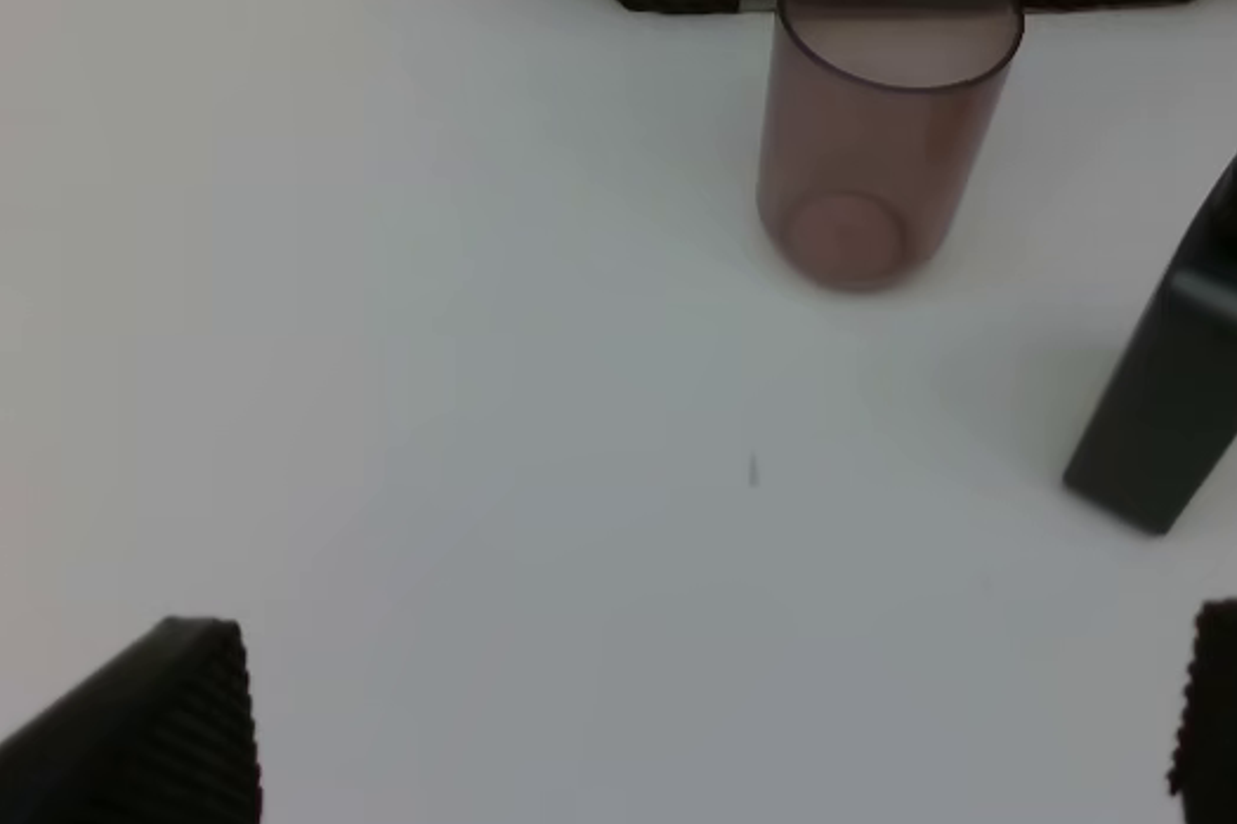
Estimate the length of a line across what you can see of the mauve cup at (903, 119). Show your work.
True size ≈ 6.2 cm
Endpoints: (773, 70), (976, 147)
Apparent size = √((976 − 773)² + (147 − 70)²) = 217 px
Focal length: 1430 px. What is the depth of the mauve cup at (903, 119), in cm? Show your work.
Distance = focal length × true size / apparent size = 1430 × 6.2 / 217 = 40.9 cm
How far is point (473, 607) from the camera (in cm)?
38.8
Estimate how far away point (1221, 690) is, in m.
0.117
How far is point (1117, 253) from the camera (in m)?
0.477
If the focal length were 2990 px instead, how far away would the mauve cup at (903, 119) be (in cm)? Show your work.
Distance = focal length × true size / apparent size = 2990 × 6.2 / 217 = 85.4 cm
